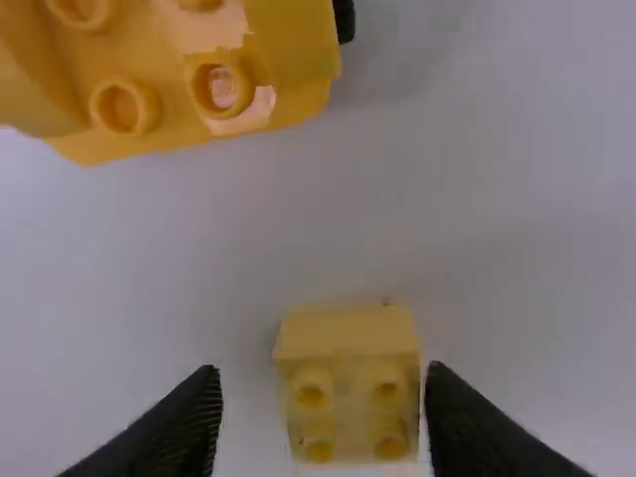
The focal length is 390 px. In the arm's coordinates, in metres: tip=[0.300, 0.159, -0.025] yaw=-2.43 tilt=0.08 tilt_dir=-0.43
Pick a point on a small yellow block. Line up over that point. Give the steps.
Small yellow block: at (349, 344)
Spot straight below the gripper: (322, 385)
Offset right in the picture ≈ 0.007 m
Offset up in the picture ≈ 0.015 m
Picture right, in the arm's axes = (cos(yaw), sin(yaw)) = (cos(-2.43), sin(-2.43)) = (-0.757, -0.653)
Picture up, in the arm's axes = (-sin(yaw), cos(yaw)) = (0.653, -0.757)
Move = offset right × picture right + offset up × picture up = 0.007 × (-0.757, -0.653) + 0.015 × (0.653, -0.757) = (0.004, -0.016) m
Goal = tip + move = (0.300, 0.159) + (0.004, -0.016) = (0.304, 0.143) m
Length of the move = √(0.004² + (-0.016)²) = 0.016 m
Lined up before moving (within 0.02 m)? 0.016 < 0.02, so yes
